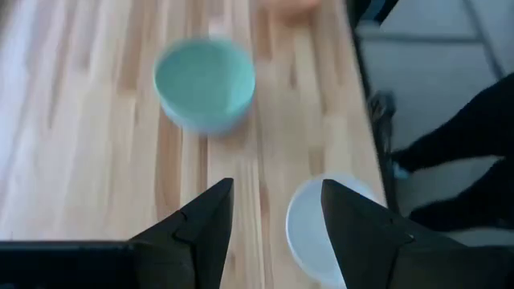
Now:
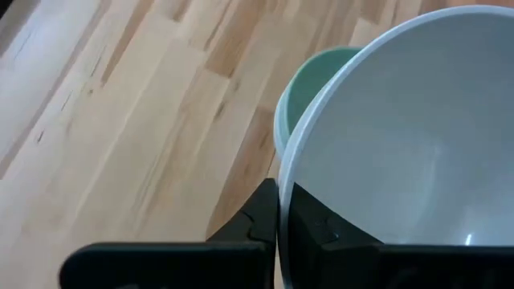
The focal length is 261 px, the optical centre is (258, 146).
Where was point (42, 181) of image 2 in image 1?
[28, 205]
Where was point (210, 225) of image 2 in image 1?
[154, 189]
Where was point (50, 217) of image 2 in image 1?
[42, 225]
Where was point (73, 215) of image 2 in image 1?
[58, 218]
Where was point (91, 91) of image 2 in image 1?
[43, 137]
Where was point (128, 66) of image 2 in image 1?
[63, 113]
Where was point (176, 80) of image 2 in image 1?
[99, 110]
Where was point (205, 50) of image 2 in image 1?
[112, 82]
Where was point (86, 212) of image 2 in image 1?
[66, 213]
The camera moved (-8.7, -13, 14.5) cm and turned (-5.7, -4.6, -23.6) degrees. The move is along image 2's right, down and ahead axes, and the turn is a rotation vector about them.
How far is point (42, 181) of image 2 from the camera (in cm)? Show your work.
In image 1: (28, 205)
Lens distortion: small
Without the rotation = (28, 205) rotated by (5.7, 4.6, 23.6) degrees = (63, 90)
Shift in y = 90 - 181 = -91 px
Pixels from centre = 90 - 146 = -56 px
Depth = (focal length · move down - pixels from centre · move ahead) / shift = (261 · (-13) - (-56) · 14.5) / (-91) = (-3393 - (-812)) / (-91) = -2581 / (-91) = 28.4 cm
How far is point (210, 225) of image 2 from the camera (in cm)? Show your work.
In image 1: (154, 189)
Lens distortion: small
Without the rotation = (154, 189) rotated by (5.7, 4.6, 23.6) degrees = (174, 123)
Shift in y = 123 - 225 = -102 px
Pixels from centre = 123 - 146 = -23 px
Depth = (focal length · move down - pixels from centre · move ahead) / shift = (261 · (-13) - (-23) · 14.5) / (-102) = (-3393 - (-333.5)) / (-102) = -3059.5 / (-102) = 30.0 cm
